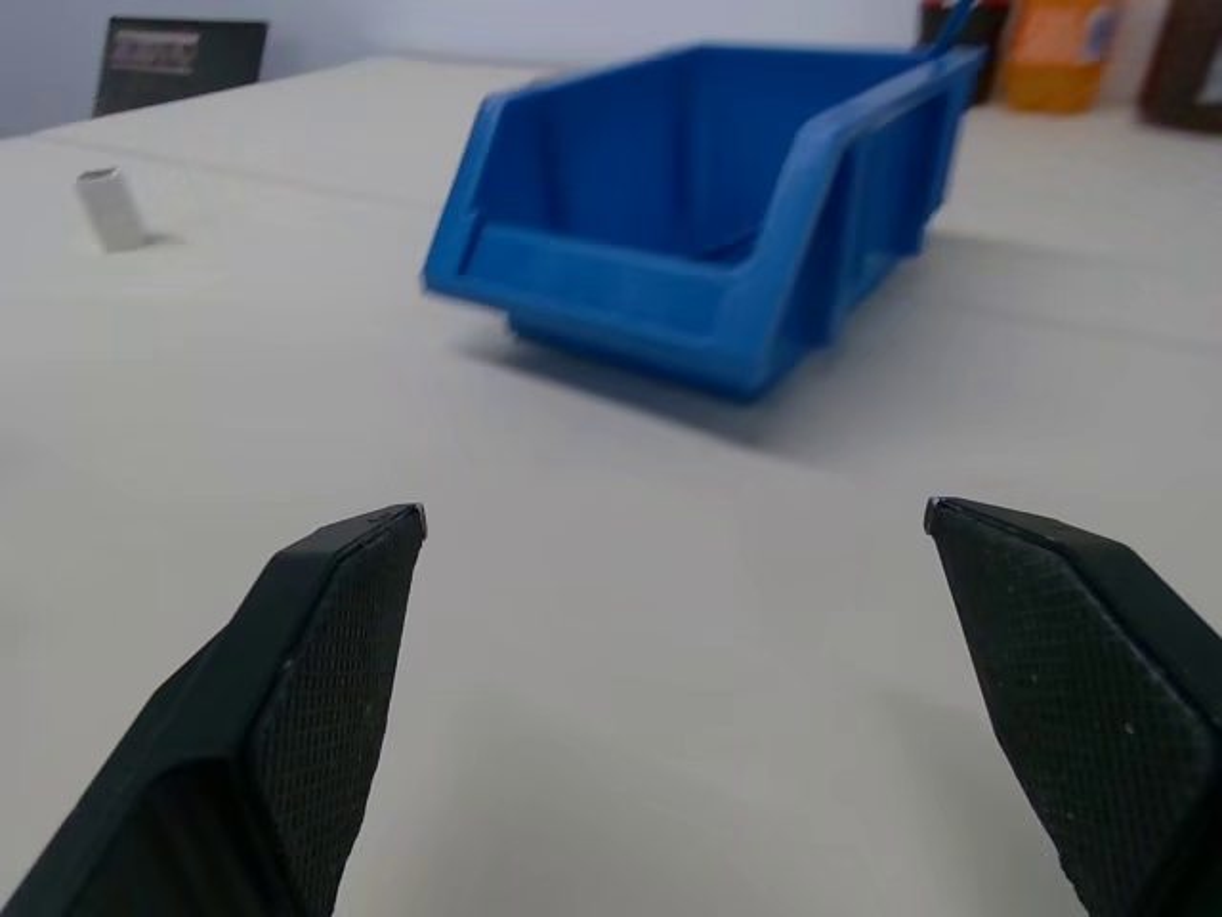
Q: How wide is the coupler, for grasping purposes? Measure in cm. Reply in plain English.
A: roughly 2.3 centimetres
Q: how far is the bin from the coupler in real life
Measure in cm. Reply in plain English.
A: Around 28.1 centimetres, point to point.
Q: camera to the bin distance pls
Measure in cm. Reply in plain English.
A: It's about 33.5 centimetres away.
Q: how far away is the coupler from the camera in this shot
Measure in cm. Reply in plain English.
A: The coupler sits about 35.4 centimetres away.
